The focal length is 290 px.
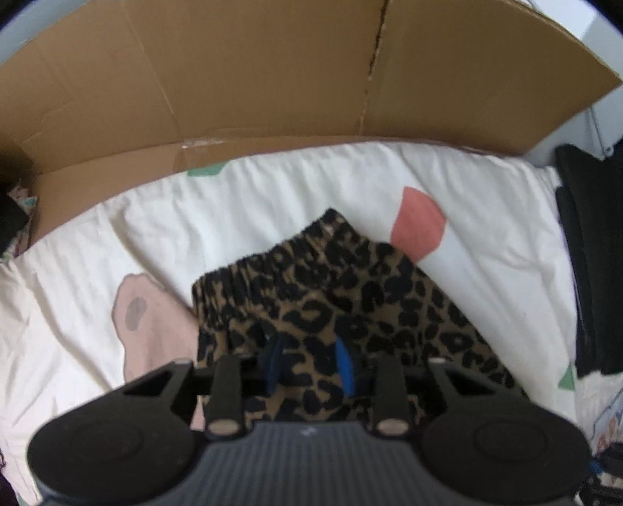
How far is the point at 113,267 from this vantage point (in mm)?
241

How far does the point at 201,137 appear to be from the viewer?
0.298 m

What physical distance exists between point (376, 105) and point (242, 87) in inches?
5.19

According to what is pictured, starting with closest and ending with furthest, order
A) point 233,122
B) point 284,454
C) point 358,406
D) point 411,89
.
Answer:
1. point 284,454
2. point 358,406
3. point 411,89
4. point 233,122

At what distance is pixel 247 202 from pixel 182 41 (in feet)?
0.555

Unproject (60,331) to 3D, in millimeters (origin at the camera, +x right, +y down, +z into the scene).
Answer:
(-258, 62, 222)

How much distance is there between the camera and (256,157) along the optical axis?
270 millimetres

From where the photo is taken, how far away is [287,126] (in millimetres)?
283

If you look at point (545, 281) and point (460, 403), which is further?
point (545, 281)

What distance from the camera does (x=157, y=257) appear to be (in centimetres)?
24.5

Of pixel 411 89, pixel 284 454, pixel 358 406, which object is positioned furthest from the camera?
pixel 411 89

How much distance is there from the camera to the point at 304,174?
0.256 meters

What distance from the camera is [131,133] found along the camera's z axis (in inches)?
11.51

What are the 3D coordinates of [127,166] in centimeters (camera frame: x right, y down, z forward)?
(-22.3, -13.3, 29.9)

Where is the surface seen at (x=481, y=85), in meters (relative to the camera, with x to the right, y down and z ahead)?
(0.164, -0.172, 0.188)

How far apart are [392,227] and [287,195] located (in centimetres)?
9.7

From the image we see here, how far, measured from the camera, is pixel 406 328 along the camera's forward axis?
0.205m

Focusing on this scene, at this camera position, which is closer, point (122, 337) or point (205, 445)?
point (205, 445)

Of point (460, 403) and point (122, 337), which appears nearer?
point (460, 403)

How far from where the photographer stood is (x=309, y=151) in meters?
0.264

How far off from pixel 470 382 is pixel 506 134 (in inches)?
12.10

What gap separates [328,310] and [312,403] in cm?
6.2

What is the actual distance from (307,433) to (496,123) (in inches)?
13.09
